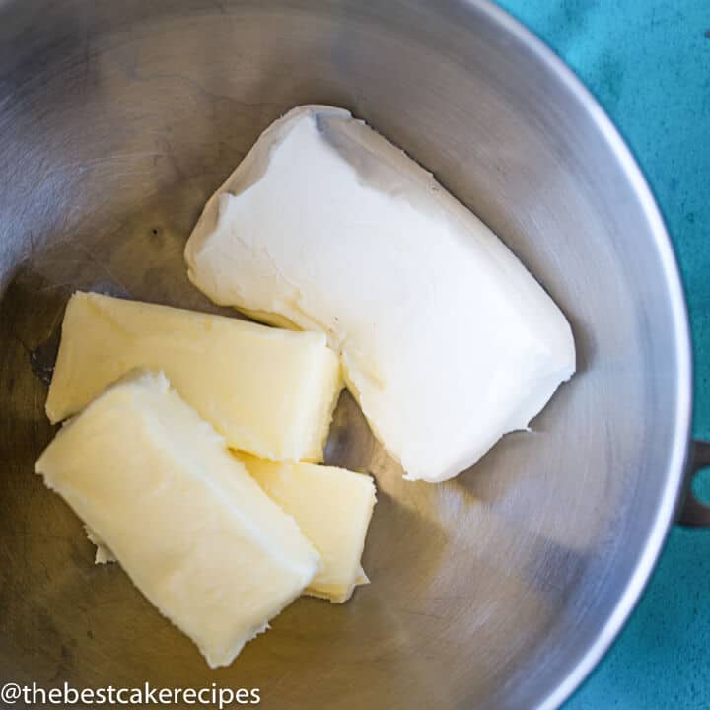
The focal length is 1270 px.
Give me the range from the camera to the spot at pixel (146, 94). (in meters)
Approximately 0.375 m.
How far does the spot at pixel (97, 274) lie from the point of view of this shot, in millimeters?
Approximately 399 mm.
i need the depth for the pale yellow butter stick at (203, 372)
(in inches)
Approximately 14.4 in.
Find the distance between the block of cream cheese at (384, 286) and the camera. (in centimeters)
Approximately 36.3 cm.
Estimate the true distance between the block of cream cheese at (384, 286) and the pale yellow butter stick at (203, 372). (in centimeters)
Approximately 5.7 cm.
